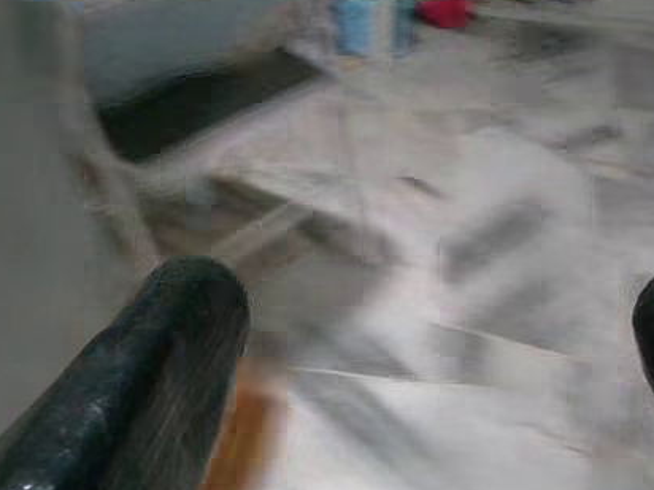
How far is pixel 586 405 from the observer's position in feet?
3.109

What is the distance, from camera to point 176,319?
0.081 m

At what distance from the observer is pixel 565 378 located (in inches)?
38.84

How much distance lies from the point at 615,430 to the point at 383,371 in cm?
36.1

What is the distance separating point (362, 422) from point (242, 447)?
180 mm

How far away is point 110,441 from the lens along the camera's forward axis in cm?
6.2

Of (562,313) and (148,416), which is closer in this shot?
(148,416)

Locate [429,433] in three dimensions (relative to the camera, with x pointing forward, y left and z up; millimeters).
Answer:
(928, -152, -278)

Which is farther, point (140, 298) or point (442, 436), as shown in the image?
point (442, 436)

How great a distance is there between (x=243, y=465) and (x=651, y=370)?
849 mm

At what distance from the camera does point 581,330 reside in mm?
1056

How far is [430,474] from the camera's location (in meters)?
0.883

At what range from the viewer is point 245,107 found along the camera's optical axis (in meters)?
0.907

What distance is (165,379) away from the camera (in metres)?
0.074

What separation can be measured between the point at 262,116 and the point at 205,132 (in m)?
0.085

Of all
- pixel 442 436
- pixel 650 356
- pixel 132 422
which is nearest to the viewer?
pixel 132 422

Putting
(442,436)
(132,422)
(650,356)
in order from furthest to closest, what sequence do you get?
(442,436)
(650,356)
(132,422)

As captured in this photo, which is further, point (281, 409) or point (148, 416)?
point (281, 409)

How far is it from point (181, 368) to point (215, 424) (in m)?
0.018

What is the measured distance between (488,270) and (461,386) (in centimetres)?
27.1

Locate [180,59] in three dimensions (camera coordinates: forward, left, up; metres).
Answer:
(0.897, 0.193, 0.248)

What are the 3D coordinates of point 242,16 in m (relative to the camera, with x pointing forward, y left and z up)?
(0.898, 0.111, 0.307)

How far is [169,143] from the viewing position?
0.848 metres
